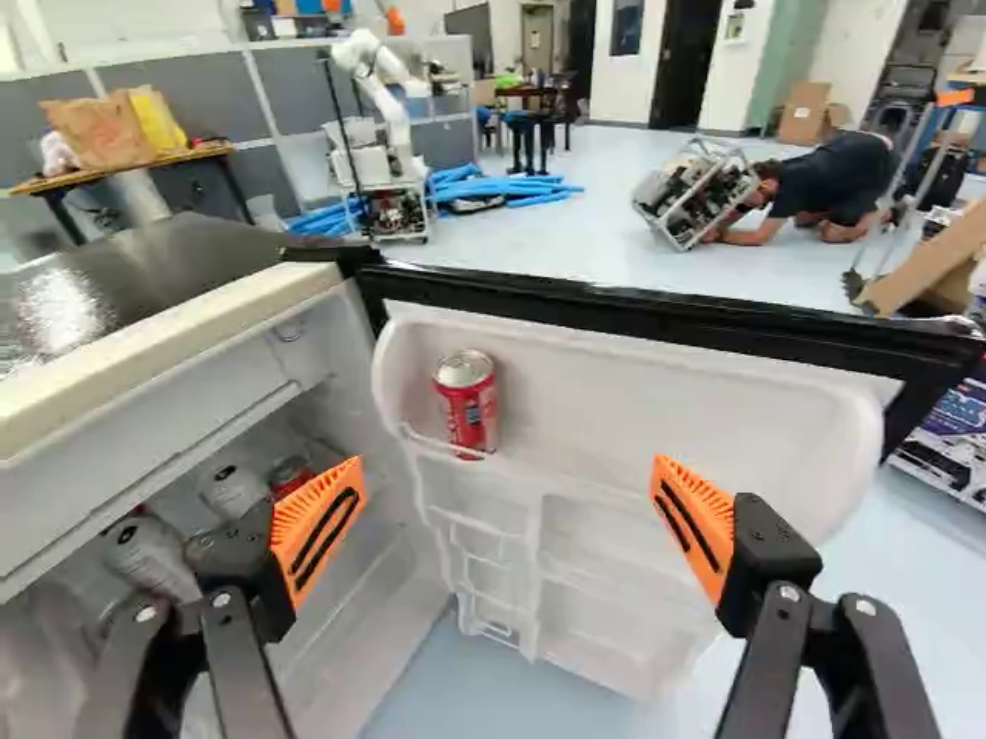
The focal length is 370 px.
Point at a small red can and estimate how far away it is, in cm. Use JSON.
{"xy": [464, 376], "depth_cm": 32.4}
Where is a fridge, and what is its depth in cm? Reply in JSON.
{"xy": [305, 353], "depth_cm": 44.3}
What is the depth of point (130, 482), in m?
0.327
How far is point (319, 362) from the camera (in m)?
0.465
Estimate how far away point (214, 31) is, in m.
5.145
